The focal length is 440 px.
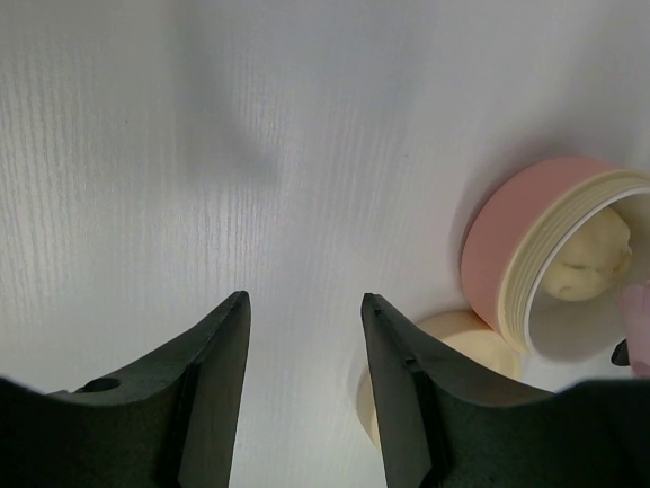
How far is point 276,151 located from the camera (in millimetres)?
197

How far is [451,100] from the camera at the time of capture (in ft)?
0.714

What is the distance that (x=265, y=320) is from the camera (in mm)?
235

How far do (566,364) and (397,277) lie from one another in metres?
0.106

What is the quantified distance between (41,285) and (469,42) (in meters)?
0.222

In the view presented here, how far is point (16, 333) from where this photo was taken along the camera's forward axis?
0.187 metres

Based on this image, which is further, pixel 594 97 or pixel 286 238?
pixel 594 97

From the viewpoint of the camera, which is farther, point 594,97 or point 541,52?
point 594,97

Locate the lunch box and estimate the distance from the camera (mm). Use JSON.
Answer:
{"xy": [516, 244], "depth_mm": 224}

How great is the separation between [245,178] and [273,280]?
56 mm

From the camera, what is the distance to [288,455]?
0.950ft

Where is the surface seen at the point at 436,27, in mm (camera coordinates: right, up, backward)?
(50, 98, -199)

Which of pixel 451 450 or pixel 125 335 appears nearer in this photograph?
pixel 451 450

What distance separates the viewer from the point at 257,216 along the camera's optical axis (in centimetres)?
20.7

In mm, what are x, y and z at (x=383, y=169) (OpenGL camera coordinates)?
(29, 37, -221)

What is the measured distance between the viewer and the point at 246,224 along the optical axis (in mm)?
207

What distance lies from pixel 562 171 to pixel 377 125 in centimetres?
10.3

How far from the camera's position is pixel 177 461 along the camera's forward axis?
6.9 cm
